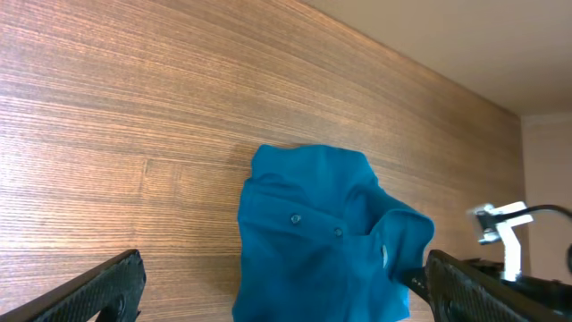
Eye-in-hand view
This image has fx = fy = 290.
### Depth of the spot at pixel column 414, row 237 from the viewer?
It's roughly 15.4 in from the lens.

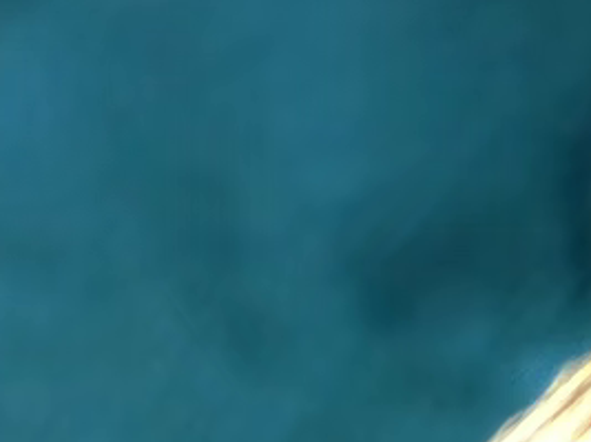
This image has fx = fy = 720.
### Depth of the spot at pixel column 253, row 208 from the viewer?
It's roughly 4.8 in from the lens.

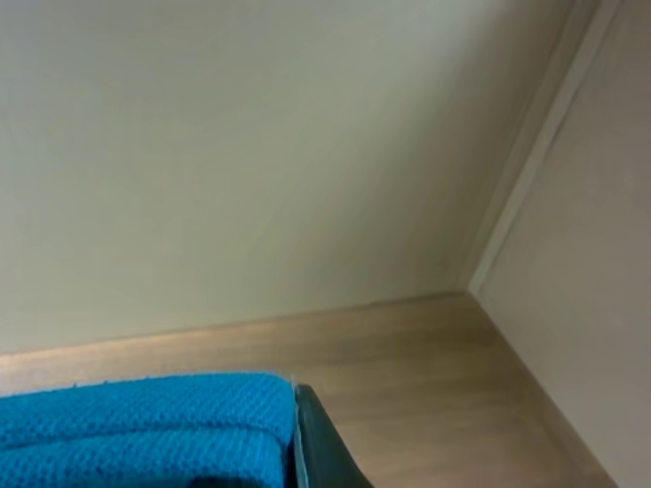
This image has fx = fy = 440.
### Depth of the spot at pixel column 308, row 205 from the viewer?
It's roughly 28.2 in from the lens.

